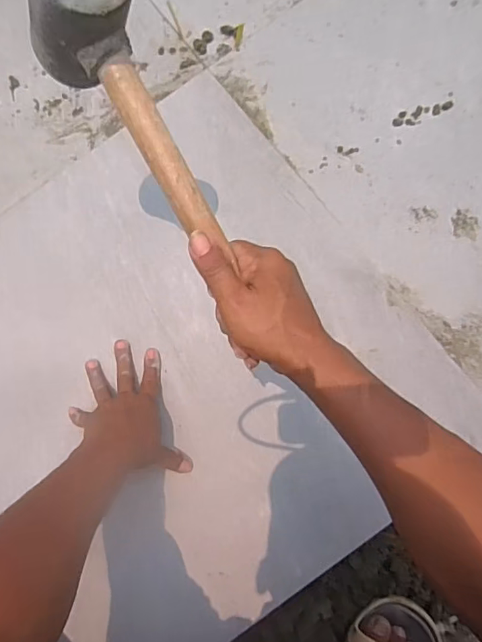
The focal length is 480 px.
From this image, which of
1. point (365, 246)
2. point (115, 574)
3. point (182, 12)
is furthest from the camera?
point (182, 12)

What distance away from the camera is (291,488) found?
560 millimetres

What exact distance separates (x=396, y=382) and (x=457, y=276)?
14.9 centimetres

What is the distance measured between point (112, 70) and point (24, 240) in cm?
34.3

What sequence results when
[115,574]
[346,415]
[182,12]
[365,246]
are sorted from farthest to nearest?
[182,12] → [365,246] → [115,574] → [346,415]

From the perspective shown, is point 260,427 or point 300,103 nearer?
point 260,427

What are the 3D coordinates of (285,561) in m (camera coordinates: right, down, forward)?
(0.050, 0.282, 0.541)

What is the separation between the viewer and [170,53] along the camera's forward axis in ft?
2.251

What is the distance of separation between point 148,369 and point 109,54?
336 mm

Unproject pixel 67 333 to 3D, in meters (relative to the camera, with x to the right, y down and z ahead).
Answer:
(-0.222, 0.019, 0.594)

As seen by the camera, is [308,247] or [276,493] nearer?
[276,493]

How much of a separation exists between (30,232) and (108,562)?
42.9 cm

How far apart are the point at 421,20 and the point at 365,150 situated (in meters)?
0.187

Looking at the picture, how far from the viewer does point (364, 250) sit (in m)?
0.624

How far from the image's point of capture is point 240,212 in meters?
0.637

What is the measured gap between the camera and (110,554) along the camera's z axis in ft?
1.755

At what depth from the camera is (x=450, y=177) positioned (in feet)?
2.116

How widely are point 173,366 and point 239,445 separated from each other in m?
0.125

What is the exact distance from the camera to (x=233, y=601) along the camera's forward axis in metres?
0.525

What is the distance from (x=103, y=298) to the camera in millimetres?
608

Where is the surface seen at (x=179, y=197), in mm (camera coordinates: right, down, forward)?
(-48, -89, 370)

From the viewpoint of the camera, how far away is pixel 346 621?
535 millimetres
